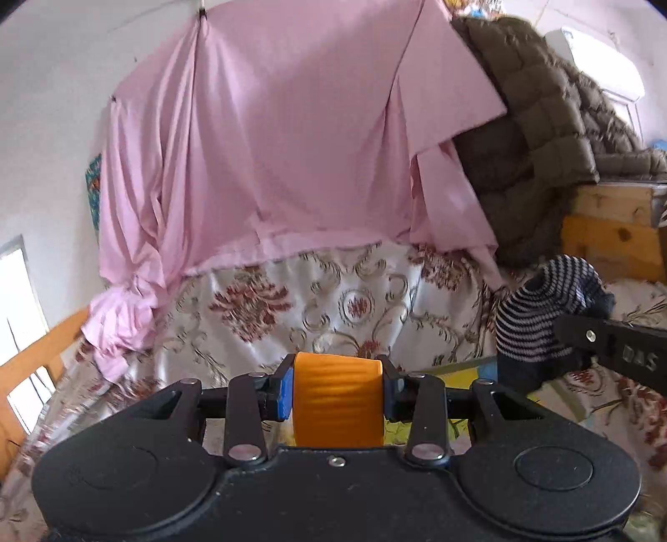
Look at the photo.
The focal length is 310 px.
What's the depth of point (110, 381) in this frame?
1) 42 cm 2) 6 cm 3) 11 cm 4) 21 cm
1)
Is point (391, 472) at a shallower depth than point (506, 276)?
1) No 2) Yes
2)
In this picture, how far from the camera is point (527, 244)?
1) 108 cm 2) 58 cm
2)
what depth is point (86, 170) at
1) 52 cm 2) 131 cm 3) 82 cm
3)
